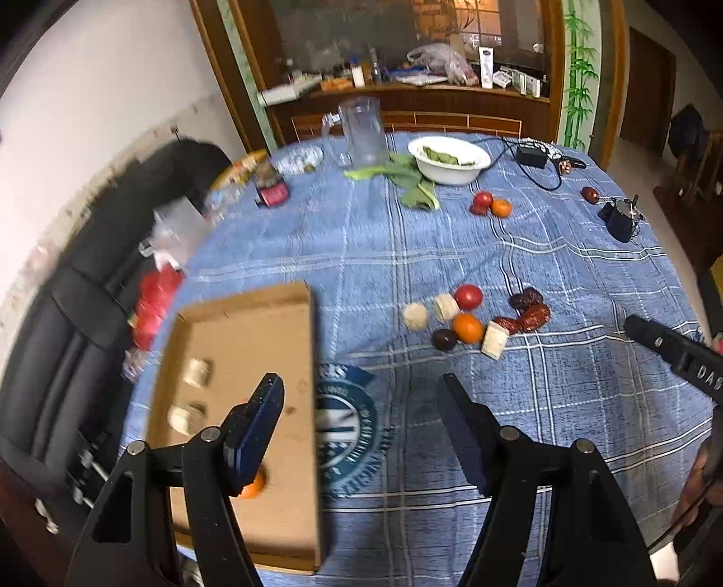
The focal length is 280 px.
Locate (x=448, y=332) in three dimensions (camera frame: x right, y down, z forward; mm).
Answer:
(89, 28, 271)

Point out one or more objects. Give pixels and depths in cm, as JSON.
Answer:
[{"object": "cardboard tray", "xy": [253, 334], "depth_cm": 33.0}]

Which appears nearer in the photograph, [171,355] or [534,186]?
[171,355]

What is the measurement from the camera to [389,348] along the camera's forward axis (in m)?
0.292

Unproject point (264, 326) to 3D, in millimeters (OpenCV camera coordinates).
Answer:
(-121, 28, 335)

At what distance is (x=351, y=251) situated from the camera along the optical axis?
1.268 feet

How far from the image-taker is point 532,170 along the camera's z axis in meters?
0.458

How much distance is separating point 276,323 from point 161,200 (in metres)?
1.041

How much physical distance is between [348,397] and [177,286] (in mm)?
711

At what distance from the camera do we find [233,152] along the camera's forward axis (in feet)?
4.433

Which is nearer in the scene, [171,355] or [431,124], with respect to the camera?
[171,355]

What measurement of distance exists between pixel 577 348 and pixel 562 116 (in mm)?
1042

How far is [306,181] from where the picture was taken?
539 millimetres

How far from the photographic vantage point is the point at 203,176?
3.455 ft

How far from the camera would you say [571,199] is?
1.264ft

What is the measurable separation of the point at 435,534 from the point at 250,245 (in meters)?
0.470

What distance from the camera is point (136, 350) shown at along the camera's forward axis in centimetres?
75.0

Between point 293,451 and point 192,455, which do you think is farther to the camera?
point 293,451
